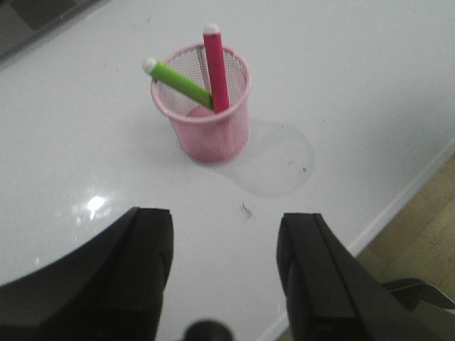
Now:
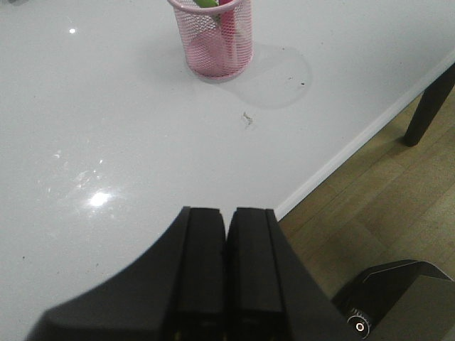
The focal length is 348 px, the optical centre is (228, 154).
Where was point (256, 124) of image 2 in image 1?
[256, 217]
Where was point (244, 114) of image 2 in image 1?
[243, 206]
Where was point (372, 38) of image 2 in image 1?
[376, 114]
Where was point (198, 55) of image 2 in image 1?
[193, 145]
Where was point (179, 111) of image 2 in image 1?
[175, 202]
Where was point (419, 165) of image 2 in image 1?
hidden
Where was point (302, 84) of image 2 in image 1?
[304, 169]
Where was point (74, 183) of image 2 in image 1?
hidden
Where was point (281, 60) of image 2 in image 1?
[280, 139]
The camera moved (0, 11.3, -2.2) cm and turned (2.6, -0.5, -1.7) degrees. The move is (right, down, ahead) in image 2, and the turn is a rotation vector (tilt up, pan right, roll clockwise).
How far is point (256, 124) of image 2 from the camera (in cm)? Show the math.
Match in image 1: (256, 217)
Lens distortion: small
Without the rotation = (256, 217) rotated by (-2.6, 0.5, 1.7) degrees = (257, 234)
Shift in y = 234 - 124 = 110 px
Pixels from centre = 234 - 154 = 80 px
Depth = (focal length · move down - pixels from centre · move ahead) / shift = (348 · 11.3 - 80 · (-2.2)) / 110 = (3932.4 - (-176)) / 110 = 4108.4 / 110 = 37.3 cm
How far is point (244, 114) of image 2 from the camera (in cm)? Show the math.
Match in image 1: (243, 206)
Lens distortion: small
Without the rotation = (243, 206) rotated by (-2.6, 0.5, 1.7) degrees = (244, 223)
Shift in y = 223 - 114 = 109 px
Pixels from centre = 223 - 154 = 69 px
Depth = (focal length · move down - pixels from centre · move ahead) / shift = (348 · 11.3 - 69 · (-2.2)) / 109 = (3932.4 - (-151.8)) / 109 = 4084.2 / 109 = 37.5 cm
